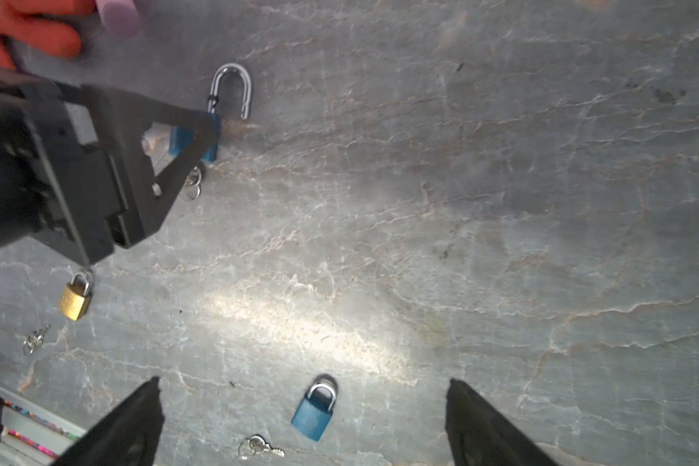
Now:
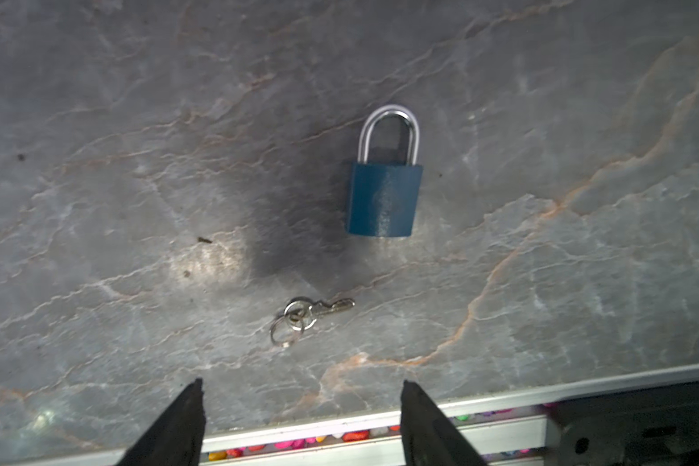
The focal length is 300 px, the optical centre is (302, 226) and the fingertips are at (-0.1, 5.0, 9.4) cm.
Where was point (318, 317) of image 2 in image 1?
[265, 451]
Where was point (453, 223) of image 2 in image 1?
[342, 445]
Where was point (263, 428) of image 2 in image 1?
out of view
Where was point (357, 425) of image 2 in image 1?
out of view
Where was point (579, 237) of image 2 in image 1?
out of view
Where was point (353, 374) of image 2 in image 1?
out of view
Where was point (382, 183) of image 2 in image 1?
[311, 414]
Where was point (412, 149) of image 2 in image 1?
[330, 405]
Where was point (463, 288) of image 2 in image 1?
out of view
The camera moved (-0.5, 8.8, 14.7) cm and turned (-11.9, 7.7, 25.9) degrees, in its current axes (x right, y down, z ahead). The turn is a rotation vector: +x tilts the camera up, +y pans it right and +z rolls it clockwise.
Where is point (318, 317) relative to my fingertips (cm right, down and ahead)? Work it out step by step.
Match in image 1: (265, 451)
Lens distortion: small, but non-square pixels can throw off triangulation
Depth by eye ≈ 13.3 cm
Right of the camera ≈ 0.7 cm
Down from the camera ≈ 3.8 cm
Offset = (right, down, depth) - fingertips = (0.7, 3.8, 13.3) - (-0.1, 5.0, 9.4) = (0.8, -1.2, 3.9) cm
Between the fingers? no
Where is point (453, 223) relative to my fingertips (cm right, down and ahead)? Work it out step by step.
Match in image 1: (342, 445)
Lens distortion: small, but non-square pixels can throw off triangulation
Depth by eye ≈ 11.8 cm
Right of the camera = (x - centre x) · depth / focal length = (453 - 302) · 11.8 / 300 = 5.9 cm
Down from the camera = (y - centre y) · depth / focal length = (223 - 226) · 11.8 / 300 = -0.1 cm
Offset = (right, down, depth) - fingertips = (5.9, -0.1, 11.8) - (-0.1, 5.0, 9.4) = (6.0, -5.1, 2.4) cm
Between the fingers? no
